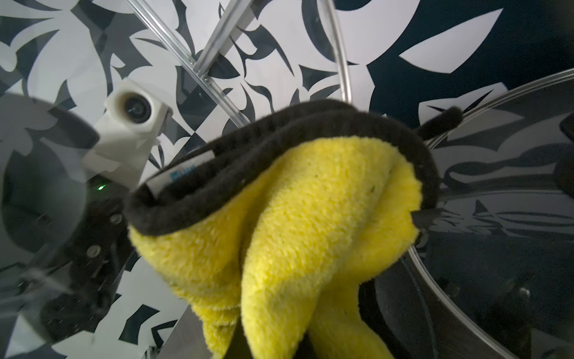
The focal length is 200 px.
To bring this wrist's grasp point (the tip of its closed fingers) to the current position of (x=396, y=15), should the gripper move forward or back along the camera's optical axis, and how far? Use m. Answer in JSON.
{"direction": "forward", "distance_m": 0.210}

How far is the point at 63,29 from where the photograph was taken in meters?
0.493

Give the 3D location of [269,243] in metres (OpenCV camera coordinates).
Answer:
(-0.002, 0.018, 0.061)

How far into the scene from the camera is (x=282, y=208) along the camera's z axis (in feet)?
0.202

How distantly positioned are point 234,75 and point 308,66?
0.824ft

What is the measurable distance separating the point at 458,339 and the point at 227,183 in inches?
9.07

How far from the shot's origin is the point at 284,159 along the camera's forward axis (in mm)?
62

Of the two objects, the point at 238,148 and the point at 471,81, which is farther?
the point at 471,81

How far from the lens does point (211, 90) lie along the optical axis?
2.248ft

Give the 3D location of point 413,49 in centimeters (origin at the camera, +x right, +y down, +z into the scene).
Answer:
(22.1, -19.8, 32.4)

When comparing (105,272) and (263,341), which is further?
(105,272)

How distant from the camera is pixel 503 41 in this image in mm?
265

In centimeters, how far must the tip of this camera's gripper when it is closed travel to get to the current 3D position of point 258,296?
4.2

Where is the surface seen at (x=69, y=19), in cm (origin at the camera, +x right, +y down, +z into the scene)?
(-51.6, -37.5, 49.9)

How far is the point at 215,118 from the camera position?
71.4 cm

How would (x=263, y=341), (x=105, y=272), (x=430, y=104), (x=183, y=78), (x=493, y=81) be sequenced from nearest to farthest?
(x=263, y=341), (x=105, y=272), (x=493, y=81), (x=430, y=104), (x=183, y=78)

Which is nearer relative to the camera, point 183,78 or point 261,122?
point 261,122

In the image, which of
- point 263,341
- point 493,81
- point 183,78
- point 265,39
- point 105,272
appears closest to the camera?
point 263,341

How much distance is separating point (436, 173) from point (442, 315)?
0.608ft

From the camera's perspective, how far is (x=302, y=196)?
0.061 m

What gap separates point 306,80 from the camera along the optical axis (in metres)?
0.480

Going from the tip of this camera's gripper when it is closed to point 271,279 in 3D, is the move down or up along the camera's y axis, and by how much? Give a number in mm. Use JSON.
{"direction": "up", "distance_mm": 24}

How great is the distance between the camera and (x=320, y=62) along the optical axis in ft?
1.403

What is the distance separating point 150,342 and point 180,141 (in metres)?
0.580

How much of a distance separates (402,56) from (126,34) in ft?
2.293

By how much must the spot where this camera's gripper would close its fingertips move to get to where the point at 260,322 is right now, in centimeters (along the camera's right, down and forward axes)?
(-1.0, -1.3, -3.7)

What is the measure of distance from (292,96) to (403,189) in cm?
51.8
